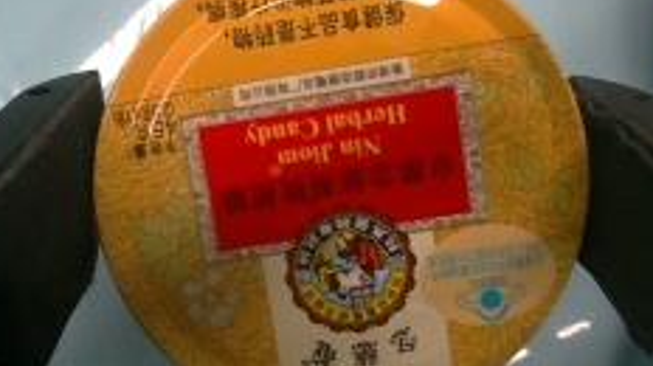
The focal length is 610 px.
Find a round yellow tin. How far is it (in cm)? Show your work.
Location: (341, 161)
Opposite edges: (170, 9), (514, 354)
Size in pixels = √((514 - 170)² + (354 - 9)²) = 487 px
Physical size ≈ 6.0 cm
Distance from the camera = focal length × physical size / size in pixels = 610 × 6.0 / 487 = 7.5 cm
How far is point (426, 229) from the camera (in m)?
0.074
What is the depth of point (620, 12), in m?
0.106
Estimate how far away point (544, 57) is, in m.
0.073
